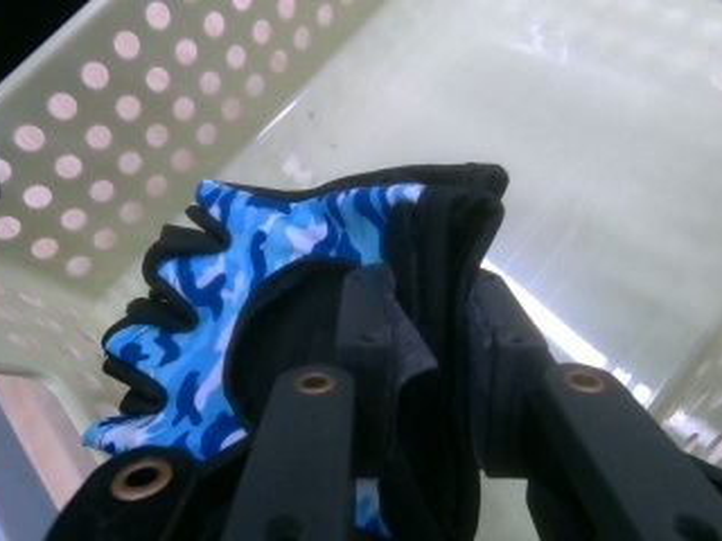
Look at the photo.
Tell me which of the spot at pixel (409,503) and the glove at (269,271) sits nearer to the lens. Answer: the spot at pixel (409,503)
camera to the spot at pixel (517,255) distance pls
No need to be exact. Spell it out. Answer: seventeen centimetres
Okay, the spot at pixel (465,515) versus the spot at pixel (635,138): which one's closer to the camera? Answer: the spot at pixel (465,515)
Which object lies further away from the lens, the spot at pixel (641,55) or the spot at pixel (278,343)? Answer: the spot at pixel (641,55)
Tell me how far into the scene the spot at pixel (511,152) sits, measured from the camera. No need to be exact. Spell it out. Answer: nineteen centimetres
